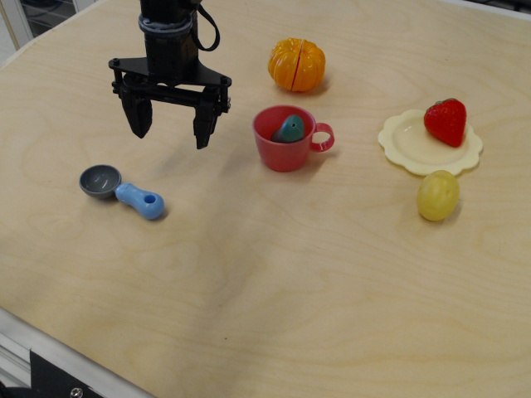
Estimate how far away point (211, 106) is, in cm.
41.1
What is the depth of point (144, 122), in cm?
45.3
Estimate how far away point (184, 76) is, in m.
0.41
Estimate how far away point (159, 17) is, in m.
0.37
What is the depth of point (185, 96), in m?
0.42
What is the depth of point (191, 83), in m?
0.40
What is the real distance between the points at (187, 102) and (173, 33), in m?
0.07
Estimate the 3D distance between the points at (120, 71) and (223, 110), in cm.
9.2
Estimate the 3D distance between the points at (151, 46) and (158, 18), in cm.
2.5
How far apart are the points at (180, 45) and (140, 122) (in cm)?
9.1
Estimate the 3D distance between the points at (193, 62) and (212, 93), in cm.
3.4
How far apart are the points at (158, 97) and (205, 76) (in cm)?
4.6
